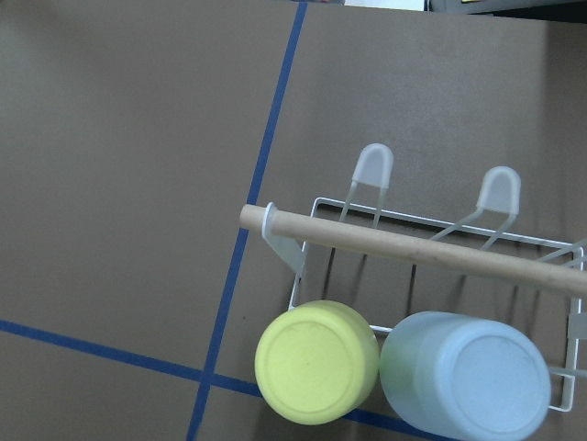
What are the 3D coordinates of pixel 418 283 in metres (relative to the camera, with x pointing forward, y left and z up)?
(0.368, -0.108, -0.056)

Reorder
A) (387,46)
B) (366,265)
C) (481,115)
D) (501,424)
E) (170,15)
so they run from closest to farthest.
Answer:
(501,424), (366,265), (481,115), (387,46), (170,15)

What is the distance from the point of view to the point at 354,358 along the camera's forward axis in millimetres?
212

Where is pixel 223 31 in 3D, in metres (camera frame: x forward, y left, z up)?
(0.472, 0.079, 0.209)

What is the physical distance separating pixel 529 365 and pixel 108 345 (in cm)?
34.8

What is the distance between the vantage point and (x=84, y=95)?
18.72 inches

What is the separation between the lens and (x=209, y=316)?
1.275 feet

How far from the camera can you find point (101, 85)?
18.73 inches

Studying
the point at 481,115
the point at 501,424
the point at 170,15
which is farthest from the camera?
the point at 170,15

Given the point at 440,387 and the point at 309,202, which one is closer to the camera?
the point at 440,387

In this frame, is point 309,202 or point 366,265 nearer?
point 366,265

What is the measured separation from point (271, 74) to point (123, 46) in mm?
183

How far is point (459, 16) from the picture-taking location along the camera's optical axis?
43.5 centimetres

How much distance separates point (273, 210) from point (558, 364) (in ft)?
0.912

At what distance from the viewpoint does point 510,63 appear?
1.356 feet

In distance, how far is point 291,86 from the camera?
1.448 ft

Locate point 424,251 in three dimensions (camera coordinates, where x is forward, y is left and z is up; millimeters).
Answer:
(204, -62, -15)

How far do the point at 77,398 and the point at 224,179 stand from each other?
243 millimetres

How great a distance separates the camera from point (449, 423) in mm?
200

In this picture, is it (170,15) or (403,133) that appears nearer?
(403,133)

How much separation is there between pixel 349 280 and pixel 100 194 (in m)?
0.270

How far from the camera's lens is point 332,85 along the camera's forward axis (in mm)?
435

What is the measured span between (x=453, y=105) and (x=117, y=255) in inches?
14.14
